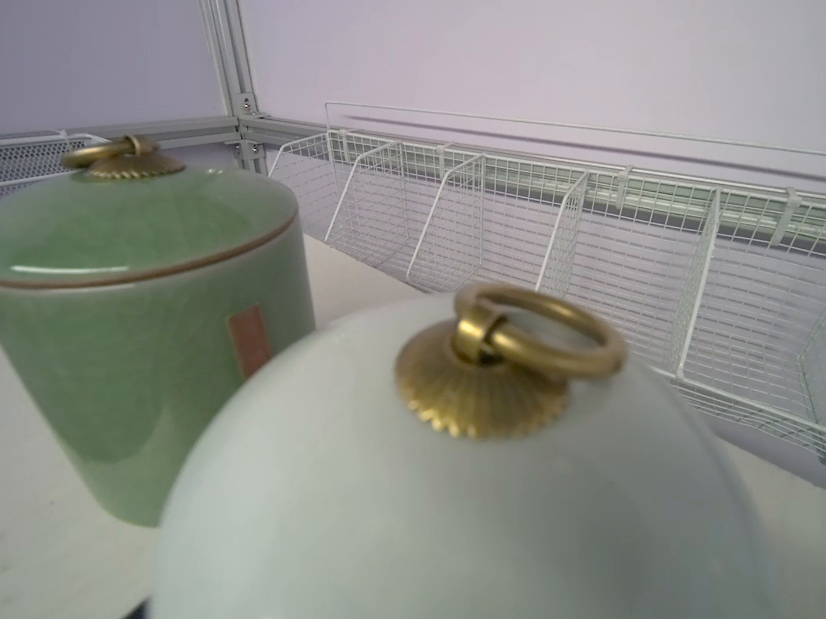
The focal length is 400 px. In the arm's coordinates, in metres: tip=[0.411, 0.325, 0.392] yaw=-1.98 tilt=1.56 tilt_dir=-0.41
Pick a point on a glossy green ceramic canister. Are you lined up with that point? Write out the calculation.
Glossy green ceramic canister: pixel (133, 271)
Where the gripper would land if lowered straight down: (448, 594)
Error right in the picture ~ -0.069 m
Error up in the picture ~ 0.016 m
Picture right, in the arm's axes = (cos(yaw), sin(yaw)) = (cos(-1.98), sin(-1.98)) = (-0.398, -0.917)
Picture up, in the arm's axes = (-sin(yaw), cos(yaw)) = (0.917, -0.398)
Move = error right * picture right + error up * picture up = -0.069 * (-0.398, -0.917) + 0.016 * (0.917, -0.398) = (0.042, 0.057) m
New position = tip + move = (0.411, 0.325) + (0.042, 0.057) = (0.453, 0.382) m
Distance to move = sqrt(0.042**2 + 0.057**2) = 0.071 m
Lined up (within 0.02 m)? 0.071 >= 0.02, so no
